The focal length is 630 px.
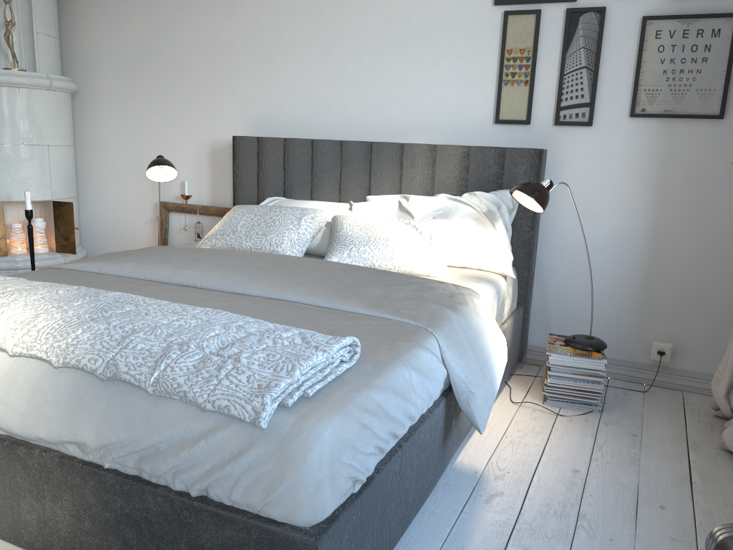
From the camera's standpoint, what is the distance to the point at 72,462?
1.43 metres

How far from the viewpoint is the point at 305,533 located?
1.20 m

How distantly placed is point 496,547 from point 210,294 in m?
1.12

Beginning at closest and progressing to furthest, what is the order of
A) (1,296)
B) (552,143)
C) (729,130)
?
(1,296) < (729,130) < (552,143)

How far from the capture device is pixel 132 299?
1691mm

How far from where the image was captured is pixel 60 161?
378 cm

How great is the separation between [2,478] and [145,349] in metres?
0.53

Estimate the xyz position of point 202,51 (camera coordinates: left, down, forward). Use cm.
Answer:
(95, -135, 365)

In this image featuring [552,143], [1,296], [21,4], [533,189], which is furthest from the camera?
[21,4]

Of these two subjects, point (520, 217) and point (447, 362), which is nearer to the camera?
point (447, 362)

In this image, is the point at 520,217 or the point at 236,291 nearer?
the point at 236,291

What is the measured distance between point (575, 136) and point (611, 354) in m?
1.04

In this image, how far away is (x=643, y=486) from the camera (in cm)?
205

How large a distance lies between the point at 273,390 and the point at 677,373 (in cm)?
233

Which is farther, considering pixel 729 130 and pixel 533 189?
pixel 729 130

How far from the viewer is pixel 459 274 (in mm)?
2613

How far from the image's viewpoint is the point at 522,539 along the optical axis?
1745 millimetres

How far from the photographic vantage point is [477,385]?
73.0 inches

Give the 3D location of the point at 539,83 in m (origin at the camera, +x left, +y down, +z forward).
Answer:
(-0.80, -0.94, 2.94)

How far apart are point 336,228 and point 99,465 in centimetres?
150

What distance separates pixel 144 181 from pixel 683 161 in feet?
9.99

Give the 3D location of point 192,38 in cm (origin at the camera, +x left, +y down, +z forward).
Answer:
(100, -143, 366)

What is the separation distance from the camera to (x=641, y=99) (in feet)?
9.08
